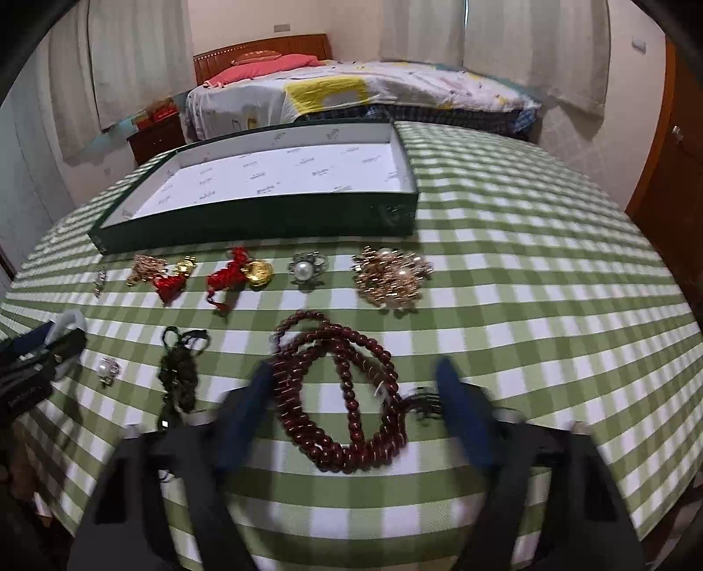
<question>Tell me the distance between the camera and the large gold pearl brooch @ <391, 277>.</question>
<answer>Approximately 14.8cm.</answer>
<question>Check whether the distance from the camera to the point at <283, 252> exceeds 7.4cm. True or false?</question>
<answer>True.</answer>
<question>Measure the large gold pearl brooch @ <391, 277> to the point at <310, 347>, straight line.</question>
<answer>Somewhere around 5.8cm.</answer>
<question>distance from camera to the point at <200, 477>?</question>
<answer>4.9cm.</answer>
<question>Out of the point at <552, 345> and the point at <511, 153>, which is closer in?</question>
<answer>The point at <552, 345> is nearer the lens.</answer>
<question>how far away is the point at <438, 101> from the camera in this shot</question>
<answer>The depth is 68.5cm.</answer>
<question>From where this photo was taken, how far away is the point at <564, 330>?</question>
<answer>It's roughly 13.1cm from the lens.</answer>
